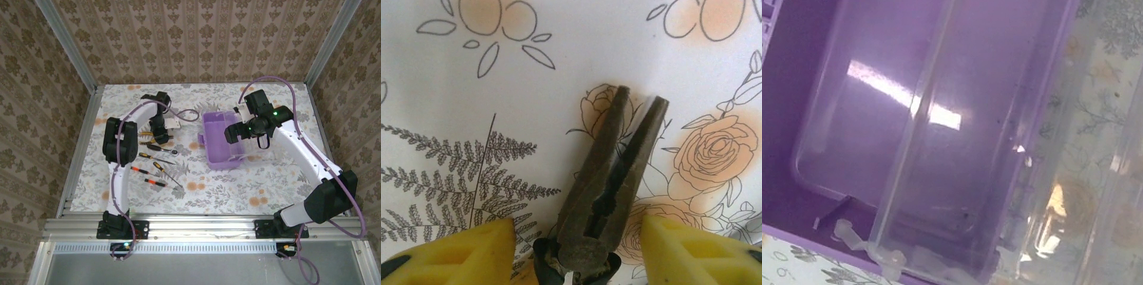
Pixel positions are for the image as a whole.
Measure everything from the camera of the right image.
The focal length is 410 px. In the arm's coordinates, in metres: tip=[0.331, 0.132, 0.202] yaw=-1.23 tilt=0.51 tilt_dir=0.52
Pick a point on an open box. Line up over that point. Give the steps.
Open box: pixel (763, 148)
Going straight down, the gripper lands at: (969, 163)
Offset right in the picture: about -0.124 m
Offset up in the picture: about 0.014 m
Picture right, in the arm's axes = (cos(yaw), sin(yaw)) = (cos(-1.23), sin(-1.23)) = (0.334, -0.942)
Picture up, in the arm's axes = (-sin(yaw), cos(yaw)) = (0.942, 0.334)
Move = offset right * picture right + offset up * picture up = -0.124 * (0.334, -0.942) + 0.014 * (0.942, 0.334) = (-0.028, 0.121) m
New position = tip + move = (0.331, 0.132) + (-0.028, 0.121) = (0.303, 0.253) m
Length of the move = sqrt((-0.028)^2 + 0.121^2) = 0.124 m
Lined up to begin with (within 0.02 m)? 0.124 >= 0.02, so no
